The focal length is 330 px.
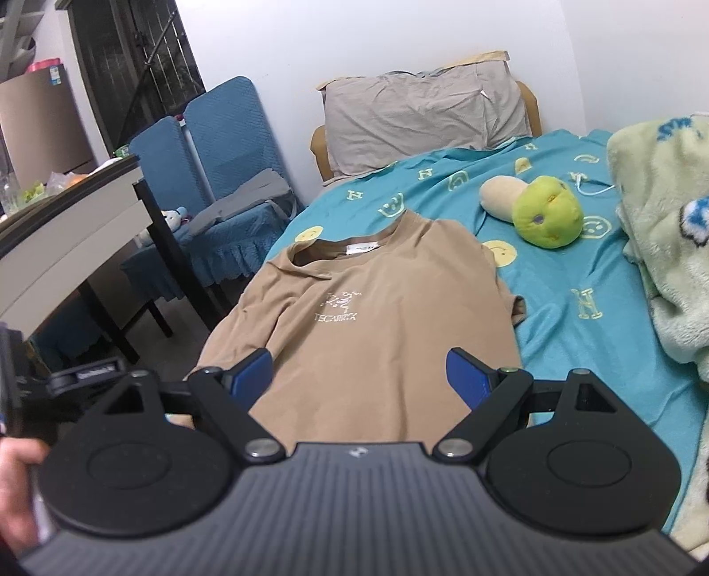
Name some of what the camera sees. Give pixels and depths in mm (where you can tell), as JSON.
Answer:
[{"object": "tan T-shirt", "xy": [377, 310], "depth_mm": 402}, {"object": "fluffy pale green blanket", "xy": [665, 248]}, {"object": "teal bedsheet", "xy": [576, 284], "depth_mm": 361}, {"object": "grey pillow", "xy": [421, 120], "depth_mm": 915}, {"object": "table", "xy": [67, 231]}]

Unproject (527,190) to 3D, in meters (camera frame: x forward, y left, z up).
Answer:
(0.437, -0.249, 0.126)

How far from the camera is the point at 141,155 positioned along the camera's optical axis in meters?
1.280

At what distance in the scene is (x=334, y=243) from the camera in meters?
0.591

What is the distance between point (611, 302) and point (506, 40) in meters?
1.084

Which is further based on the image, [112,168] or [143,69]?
[143,69]

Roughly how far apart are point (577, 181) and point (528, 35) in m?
0.781

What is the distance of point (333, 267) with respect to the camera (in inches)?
21.18

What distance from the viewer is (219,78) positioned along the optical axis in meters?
1.140

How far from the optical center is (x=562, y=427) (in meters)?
0.056

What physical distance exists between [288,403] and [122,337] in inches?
54.37

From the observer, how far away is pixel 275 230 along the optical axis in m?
1.056

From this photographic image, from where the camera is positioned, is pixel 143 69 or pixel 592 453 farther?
pixel 143 69

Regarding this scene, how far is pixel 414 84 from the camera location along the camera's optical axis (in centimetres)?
93.7

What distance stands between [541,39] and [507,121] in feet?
1.512

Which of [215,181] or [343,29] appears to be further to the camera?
[215,181]

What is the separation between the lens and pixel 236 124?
1204 millimetres

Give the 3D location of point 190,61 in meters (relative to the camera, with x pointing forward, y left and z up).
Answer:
(1.144, 0.789, 0.991)
